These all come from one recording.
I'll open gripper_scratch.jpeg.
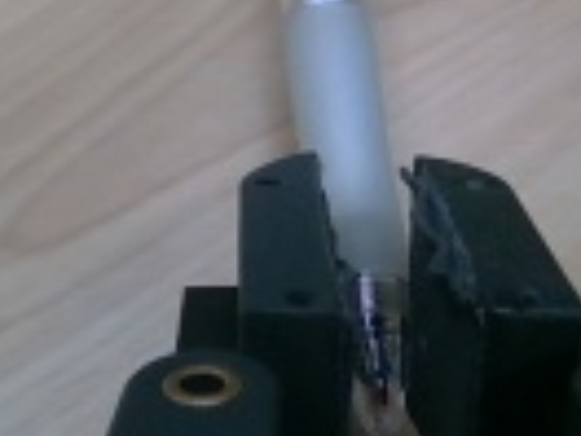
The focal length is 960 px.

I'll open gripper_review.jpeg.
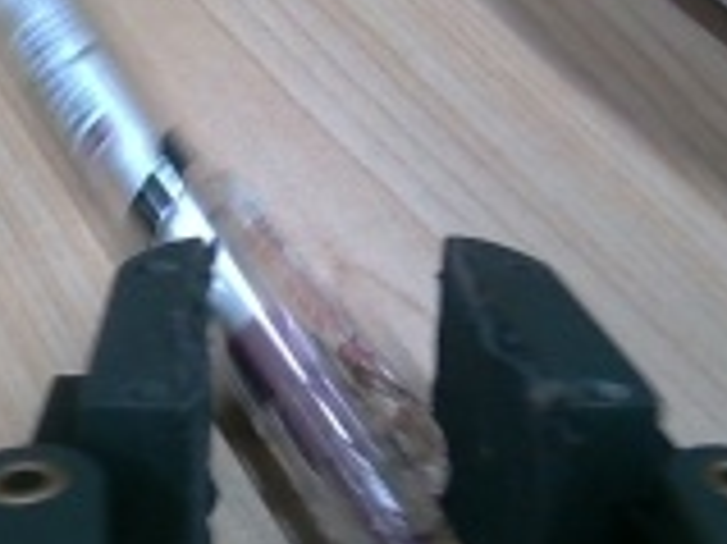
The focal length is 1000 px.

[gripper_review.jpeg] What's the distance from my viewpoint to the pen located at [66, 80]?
13.1 centimetres

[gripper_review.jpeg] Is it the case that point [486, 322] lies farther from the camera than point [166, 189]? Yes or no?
no

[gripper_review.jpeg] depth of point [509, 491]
7.9 centimetres

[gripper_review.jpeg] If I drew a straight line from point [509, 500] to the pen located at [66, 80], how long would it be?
8.5 centimetres

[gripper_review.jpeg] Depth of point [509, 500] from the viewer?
7.9 centimetres

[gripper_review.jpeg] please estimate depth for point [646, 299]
12.5 centimetres

